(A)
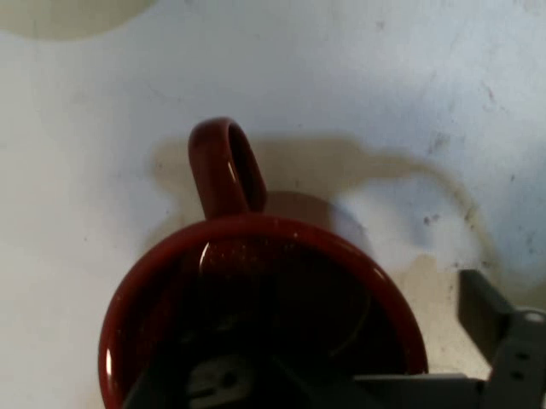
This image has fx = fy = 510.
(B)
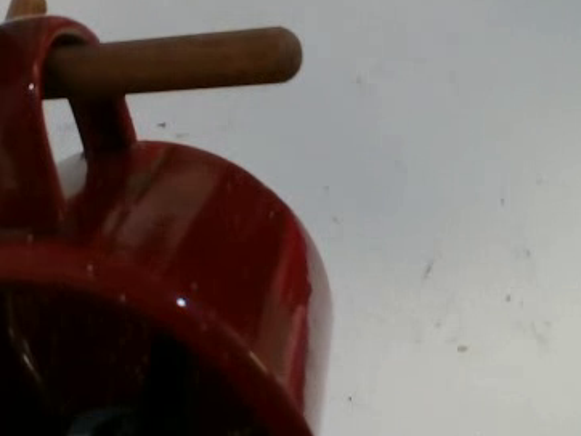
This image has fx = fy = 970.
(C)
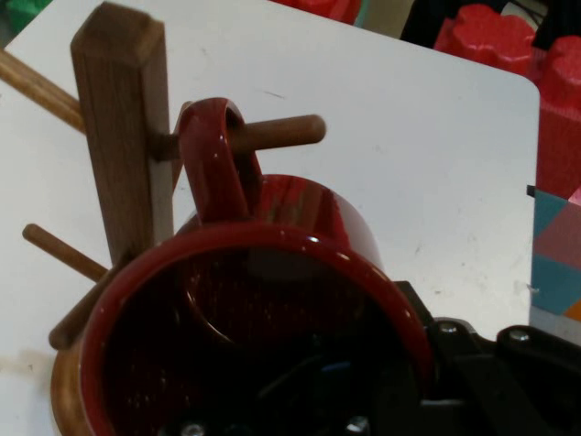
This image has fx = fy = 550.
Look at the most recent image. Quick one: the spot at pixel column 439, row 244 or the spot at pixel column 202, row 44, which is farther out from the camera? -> spot at pixel column 202, row 44
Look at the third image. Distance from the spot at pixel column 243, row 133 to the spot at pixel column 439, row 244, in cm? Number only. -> 39
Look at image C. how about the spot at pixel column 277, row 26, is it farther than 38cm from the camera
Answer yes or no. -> yes
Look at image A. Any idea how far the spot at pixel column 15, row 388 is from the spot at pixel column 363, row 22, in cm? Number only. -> 24
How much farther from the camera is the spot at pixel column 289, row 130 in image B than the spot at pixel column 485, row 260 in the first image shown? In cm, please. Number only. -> 32
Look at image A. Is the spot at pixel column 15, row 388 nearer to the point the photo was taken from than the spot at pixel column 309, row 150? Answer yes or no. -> no
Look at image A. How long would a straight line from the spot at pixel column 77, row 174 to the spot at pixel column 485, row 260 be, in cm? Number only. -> 19
